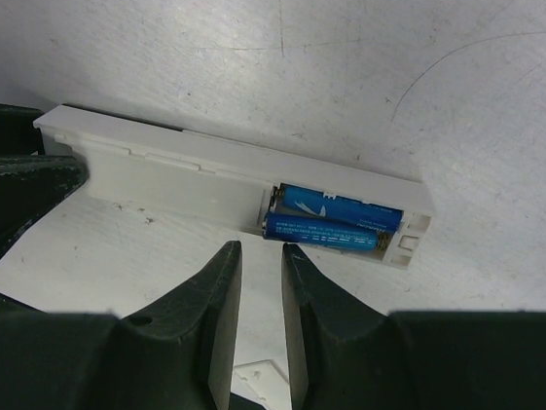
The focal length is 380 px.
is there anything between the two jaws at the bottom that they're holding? no, they look open and empty
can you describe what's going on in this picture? a long white case with an open battery compartment is above a pale, scratched surface, with two blue batteries side by side at its right end. two dark gripper jaws come in from the bottom, and another dark, jaw-like thing is at the left by the end of the case.
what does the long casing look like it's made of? white plastic
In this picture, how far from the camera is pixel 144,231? 189 millimetres
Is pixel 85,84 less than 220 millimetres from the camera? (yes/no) yes
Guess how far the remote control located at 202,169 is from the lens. 137 millimetres
